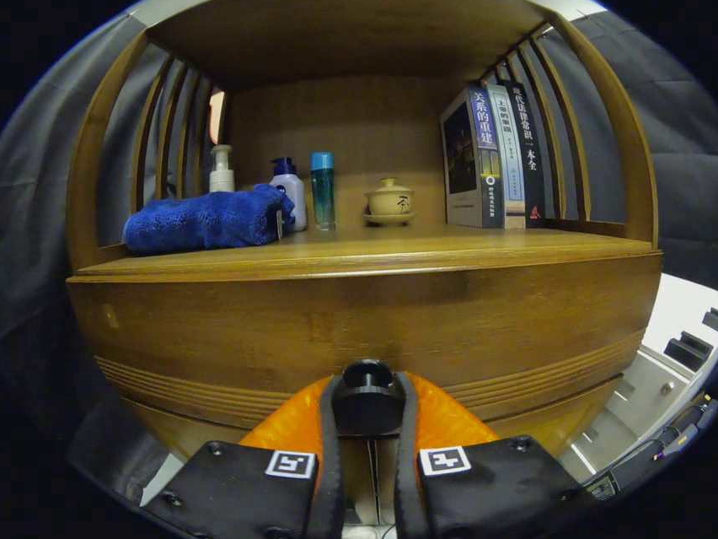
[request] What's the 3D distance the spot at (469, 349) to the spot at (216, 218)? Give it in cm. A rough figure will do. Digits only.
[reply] 23
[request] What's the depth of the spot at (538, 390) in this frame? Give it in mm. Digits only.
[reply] 160
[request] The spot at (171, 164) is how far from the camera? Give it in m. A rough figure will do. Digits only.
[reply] 0.30
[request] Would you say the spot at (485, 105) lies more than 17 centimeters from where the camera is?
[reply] yes
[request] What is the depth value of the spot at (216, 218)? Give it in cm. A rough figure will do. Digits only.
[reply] 22
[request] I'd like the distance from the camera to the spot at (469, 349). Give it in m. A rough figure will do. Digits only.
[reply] 0.16
